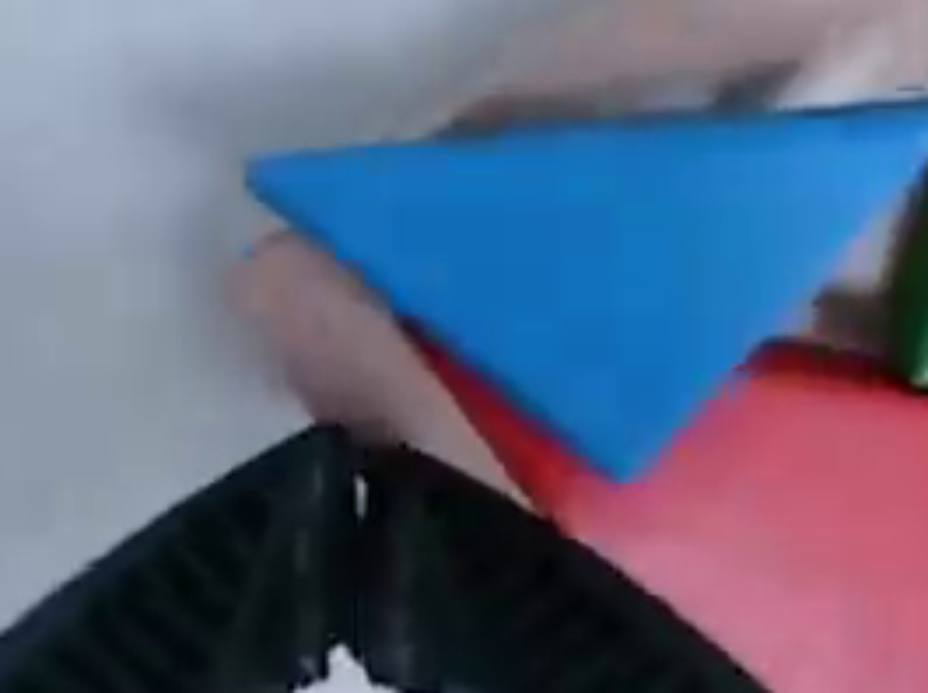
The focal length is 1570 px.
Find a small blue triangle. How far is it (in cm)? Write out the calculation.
Pixel: (607, 264)
Edges: (602, 124), (630, 473)
Size in the image = √((630 - 602)² + (473 - 124)²) = 350 px
Physical size ≈ 2.5 cm
Depth = focal length · physical size / size in the image = 1570 · 2.5 / 350 = 11.2 cm
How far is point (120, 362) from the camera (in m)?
0.123
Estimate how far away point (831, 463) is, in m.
0.116
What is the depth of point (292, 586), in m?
0.114
